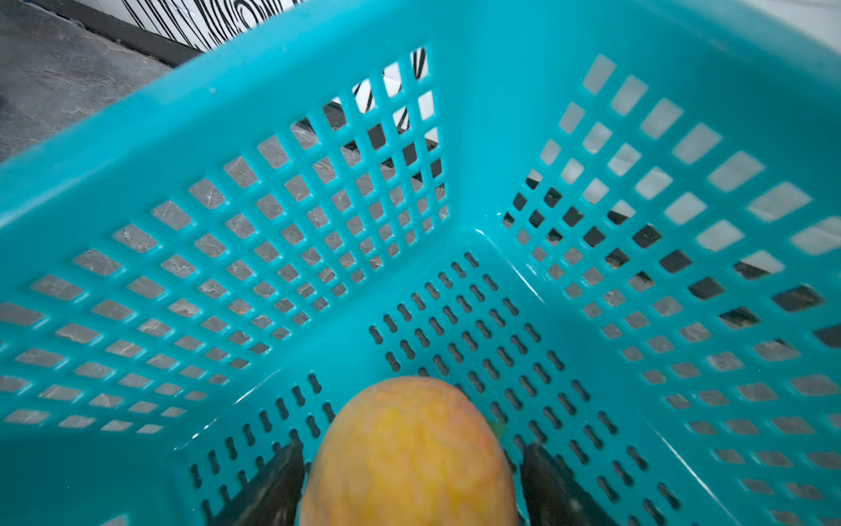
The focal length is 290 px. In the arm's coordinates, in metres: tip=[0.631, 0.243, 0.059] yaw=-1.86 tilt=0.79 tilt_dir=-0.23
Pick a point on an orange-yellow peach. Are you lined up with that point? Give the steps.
Orange-yellow peach: pixel (410, 456)
Going straight down, the gripper lands at: (413, 429)
Error right in the picture ≈ 0.001 m
Error up in the picture ≈ -0.003 m
Picture right, in the arm's axes = (cos(yaw), sin(yaw)) = (cos(-1.86), sin(-1.86)) = (-0.285, -0.958)
Picture up, in the arm's axes = (-sin(yaw), cos(yaw)) = (0.958, -0.285)
Move = error right * picture right + error up * picture up = 0.001 * (-0.285, -0.958) + (-0.003) * (0.958, -0.285) = (-0.003, 0.000) m
Goal = tip + move = (0.631, 0.243) + (-0.003, 0.000) = (0.628, 0.243) m
Distance to move = sqrt((-0.003)^2 + 0.000^2) = 0.003 m
Lined up (within 0.02 m)? 0.003 < 0.02, so yes
